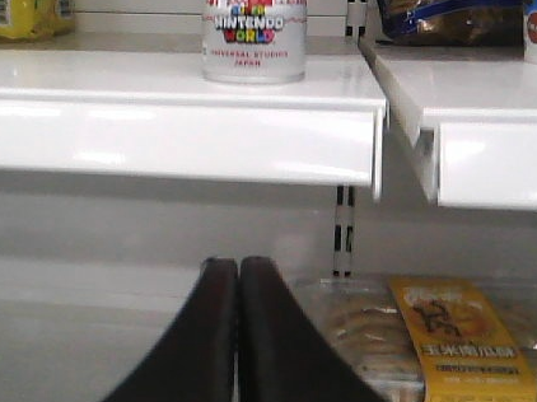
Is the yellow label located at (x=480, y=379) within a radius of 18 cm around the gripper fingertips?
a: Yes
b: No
b
